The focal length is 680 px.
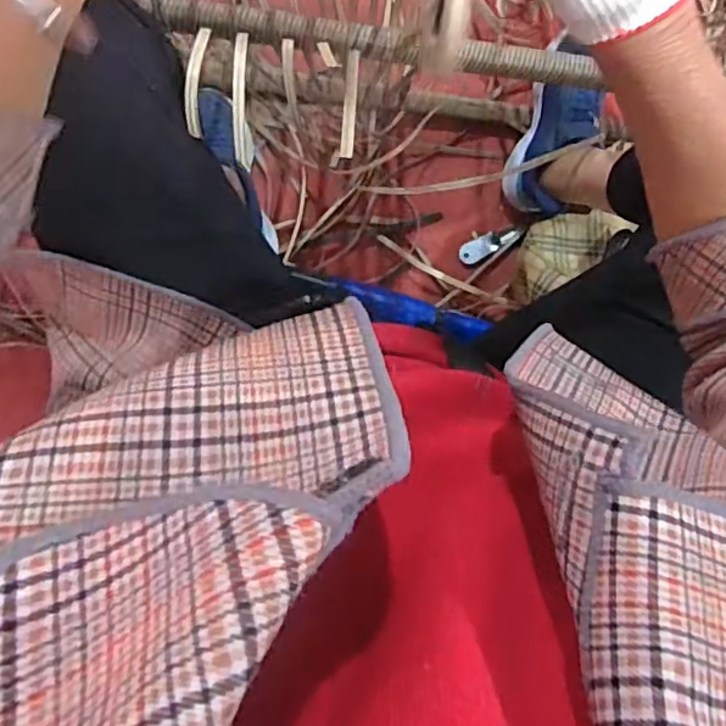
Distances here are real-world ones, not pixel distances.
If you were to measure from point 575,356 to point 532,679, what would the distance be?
0.523 ft

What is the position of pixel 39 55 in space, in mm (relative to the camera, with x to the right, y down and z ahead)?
(-123, -120, 254)

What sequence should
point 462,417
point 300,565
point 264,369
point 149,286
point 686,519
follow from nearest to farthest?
point 300,565 → point 686,519 → point 264,369 → point 462,417 → point 149,286

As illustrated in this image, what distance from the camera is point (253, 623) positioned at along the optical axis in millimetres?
159

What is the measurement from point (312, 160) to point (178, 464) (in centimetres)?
72.8

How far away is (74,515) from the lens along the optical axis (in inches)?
7.88

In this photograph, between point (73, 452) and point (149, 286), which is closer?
point (73, 452)

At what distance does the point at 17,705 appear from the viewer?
0.556 ft

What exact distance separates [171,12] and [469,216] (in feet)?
1.674

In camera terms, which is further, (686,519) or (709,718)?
(686,519)

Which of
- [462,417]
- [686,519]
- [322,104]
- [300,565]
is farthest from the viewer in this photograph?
[322,104]

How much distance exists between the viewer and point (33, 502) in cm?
19.9

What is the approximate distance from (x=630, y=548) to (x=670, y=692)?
3.3 centimetres

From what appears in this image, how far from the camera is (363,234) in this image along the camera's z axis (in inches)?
35.10

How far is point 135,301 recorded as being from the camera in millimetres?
458

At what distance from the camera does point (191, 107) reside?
1.517 feet

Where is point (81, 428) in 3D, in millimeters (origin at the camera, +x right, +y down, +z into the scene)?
(-80, 14, 216)

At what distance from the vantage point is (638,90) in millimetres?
295

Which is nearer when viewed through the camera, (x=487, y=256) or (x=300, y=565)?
(x=300, y=565)

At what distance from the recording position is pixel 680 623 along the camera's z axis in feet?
0.620

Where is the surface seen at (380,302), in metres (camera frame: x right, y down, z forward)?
(0.019, -0.062, 0.623)

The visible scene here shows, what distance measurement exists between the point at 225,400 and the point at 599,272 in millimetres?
404

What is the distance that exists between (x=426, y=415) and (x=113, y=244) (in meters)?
0.243
